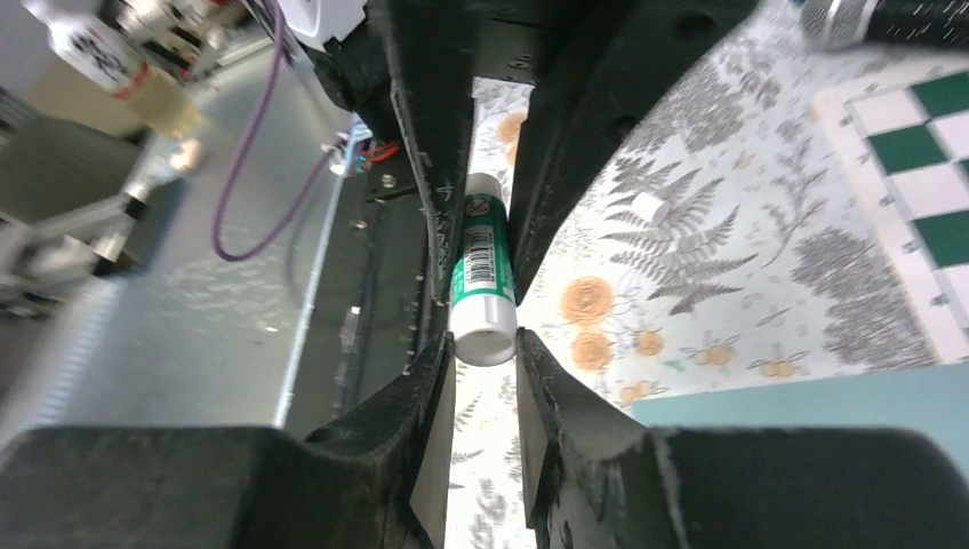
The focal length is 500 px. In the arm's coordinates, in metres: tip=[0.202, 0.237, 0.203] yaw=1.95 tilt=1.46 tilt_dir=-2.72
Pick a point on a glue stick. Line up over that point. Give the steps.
Glue stick: pixel (482, 285)
Where the gripper would land: (486, 340)
Offset right in the picture ≈ 0.004 m
Offset up in the picture ≈ 0.012 m
Picture right, in the arm's axes = (cos(yaw), sin(yaw)) = (cos(1.95), sin(1.95)) = (-0.370, 0.929)
Picture up, in the arm's axes = (-sin(yaw), cos(yaw)) = (-0.929, -0.370)
Move = offset right · picture right + offset up · picture up = 0.004 · (-0.370, 0.929) + 0.012 · (-0.929, -0.370) = (-0.013, -0.001) m
Goal = tip + move = (0.202, 0.237) + (-0.013, -0.001) = (0.189, 0.236) m
Distance to move = √((-0.013)² + (-0.001)²) = 0.013 m
Lined up before the move (within 0.02 m)? 0.013 < 0.02, so yes
